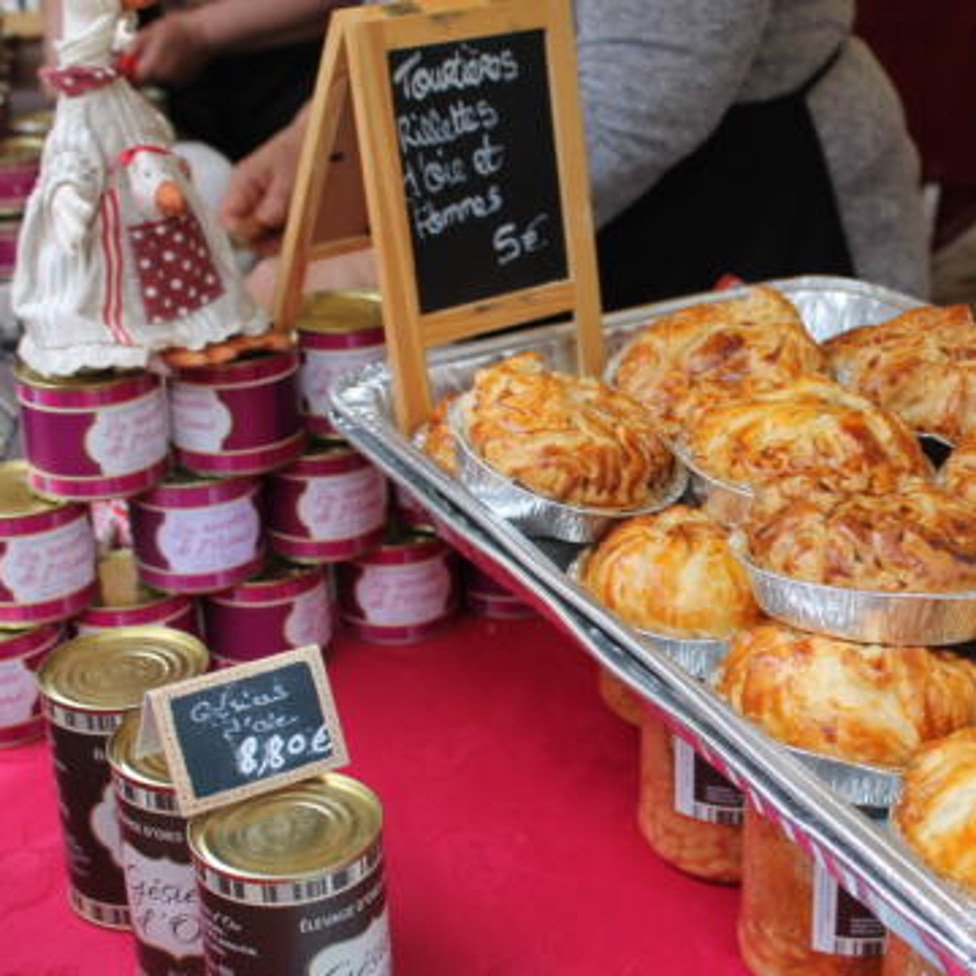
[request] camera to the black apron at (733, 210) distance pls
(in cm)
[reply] 162.2 centimeters
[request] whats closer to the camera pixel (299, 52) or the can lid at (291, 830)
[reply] The can lid at (291, 830)
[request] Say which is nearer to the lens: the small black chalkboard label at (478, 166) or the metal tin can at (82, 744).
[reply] The metal tin can
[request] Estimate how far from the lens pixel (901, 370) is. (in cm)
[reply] 123.1 centimeters
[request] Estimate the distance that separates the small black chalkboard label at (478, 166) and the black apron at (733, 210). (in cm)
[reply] 41.2 centimeters
